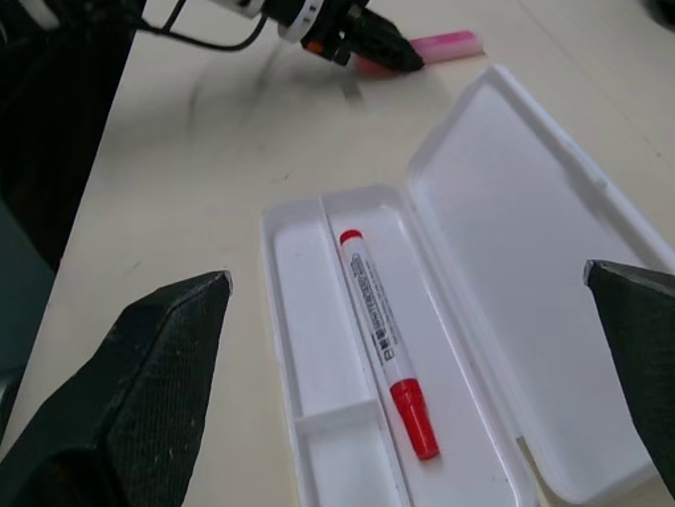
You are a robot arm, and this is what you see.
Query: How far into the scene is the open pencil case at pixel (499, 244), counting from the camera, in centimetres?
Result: 23.8
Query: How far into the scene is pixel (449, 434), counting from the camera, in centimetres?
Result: 22.0
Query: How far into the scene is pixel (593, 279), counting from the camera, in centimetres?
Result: 10.0
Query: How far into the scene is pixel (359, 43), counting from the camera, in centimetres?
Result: 38.6
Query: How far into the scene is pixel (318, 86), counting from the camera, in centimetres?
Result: 41.0
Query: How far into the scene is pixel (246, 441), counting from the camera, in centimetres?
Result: 22.8
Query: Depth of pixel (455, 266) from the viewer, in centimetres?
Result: 26.3
